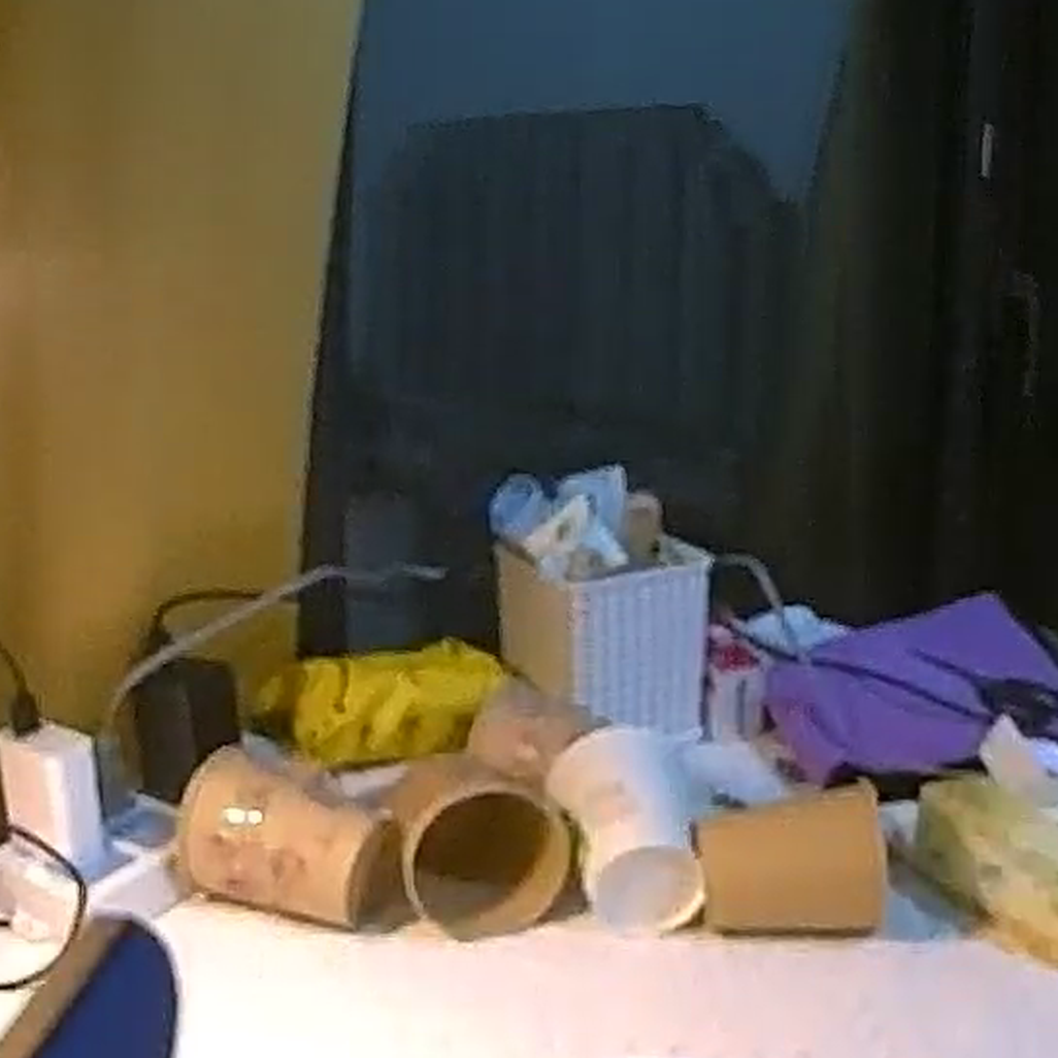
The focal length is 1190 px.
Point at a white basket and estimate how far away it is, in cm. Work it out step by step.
Location: (624, 639)
Endpoints: (501, 638), (705, 638)
Size in the image = 705 - 501 = 204 px
Actual size: about 11.8 cm
Distance from the camera = focal length * actual size / size in the image = 1190 * 11.8 / 204 = 68.8 cm
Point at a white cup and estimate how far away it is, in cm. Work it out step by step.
Location: (624, 789)
Endpoints: (599, 731), (666, 930)
Size in the image = sqrt((666 - 599)^2 + (930 - 731)^2) = 210 px
Actual size: about 9.8 cm
Distance from the camera = focal length * actual size / size in the image = 1190 * 9.8 / 210 = 55.5 cm
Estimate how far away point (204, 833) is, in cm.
49.6
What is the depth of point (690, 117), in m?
1.051
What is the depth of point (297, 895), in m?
0.494
